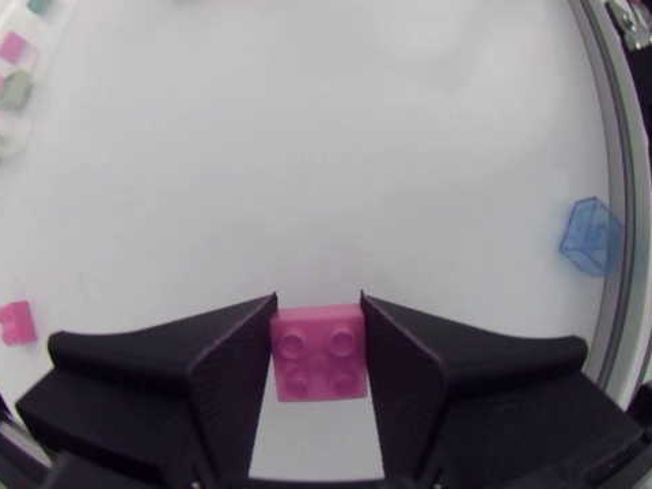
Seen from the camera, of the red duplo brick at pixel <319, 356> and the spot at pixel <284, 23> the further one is the spot at pixel <284, 23>.
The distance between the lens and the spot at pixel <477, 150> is 13.6 centimetres.
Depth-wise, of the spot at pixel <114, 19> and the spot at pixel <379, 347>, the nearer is the spot at pixel <379, 347>.
